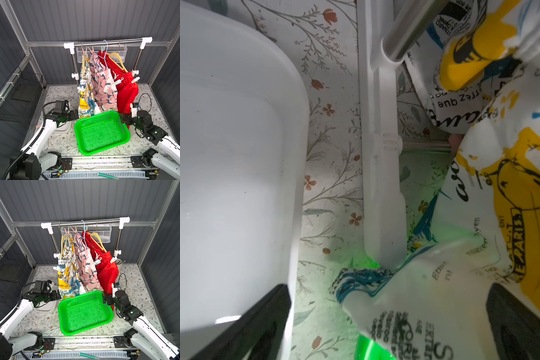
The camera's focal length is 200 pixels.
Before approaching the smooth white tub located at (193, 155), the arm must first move 15.6 centimetres left and 3.1 centimetres up.
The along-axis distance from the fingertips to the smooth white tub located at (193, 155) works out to 9.1 centimetres.
